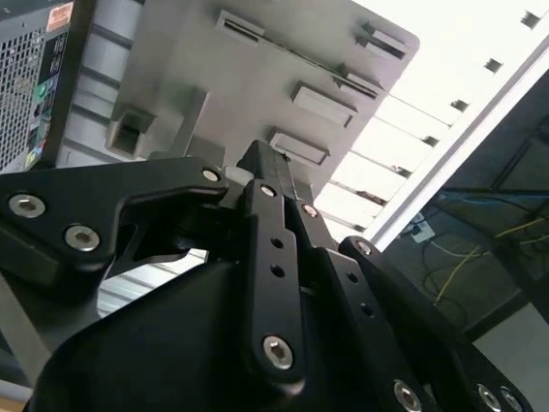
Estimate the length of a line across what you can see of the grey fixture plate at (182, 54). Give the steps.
True span: about 21.6 cm
Opposite edges: (136, 36), (376, 107)
Apparent span = sqrt((376 - 136)^2 + (107 - 36)^2) = 250 px
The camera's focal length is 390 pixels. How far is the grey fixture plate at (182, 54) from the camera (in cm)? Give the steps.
Distance = focal length * true span / apparent span = 390 * 21.6 / 250 = 33.7 cm
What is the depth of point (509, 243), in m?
1.414
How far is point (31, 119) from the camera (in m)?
0.312
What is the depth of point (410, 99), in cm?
34.4
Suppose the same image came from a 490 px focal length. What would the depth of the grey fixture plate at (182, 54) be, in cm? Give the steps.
Distance = focal length * true span / apparent span = 490 * 21.6 / 250 = 42.3 cm
